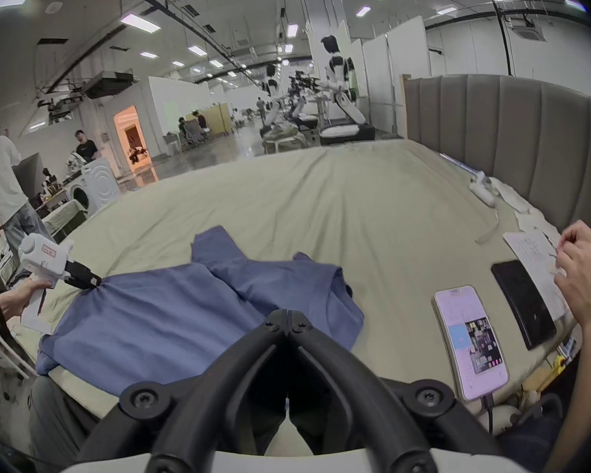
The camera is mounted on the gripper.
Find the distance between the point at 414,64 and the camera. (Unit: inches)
67.7 inches from the camera.

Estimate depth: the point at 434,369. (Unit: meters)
Depth: 0.164 meters.

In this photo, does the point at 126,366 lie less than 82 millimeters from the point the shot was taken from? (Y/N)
N

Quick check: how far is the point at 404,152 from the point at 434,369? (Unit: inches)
The distance is about 33.3 inches.

